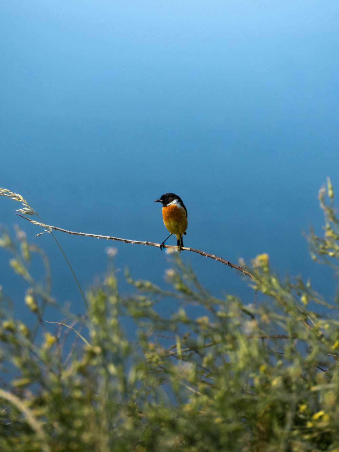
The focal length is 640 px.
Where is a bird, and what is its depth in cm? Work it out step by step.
Pixel: (174, 217)
Endpoints: (170, 193), (179, 252)
Apparent span = √((179 − 170)² + (252 − 193)²) = 60 px
Real span ≈ 10.8 cm
Depth = focal length × real span / apparent span = 640 × 10.8 / 60 = 115.2 cm
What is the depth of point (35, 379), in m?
0.520
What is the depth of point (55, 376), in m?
0.522
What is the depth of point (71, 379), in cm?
52.1
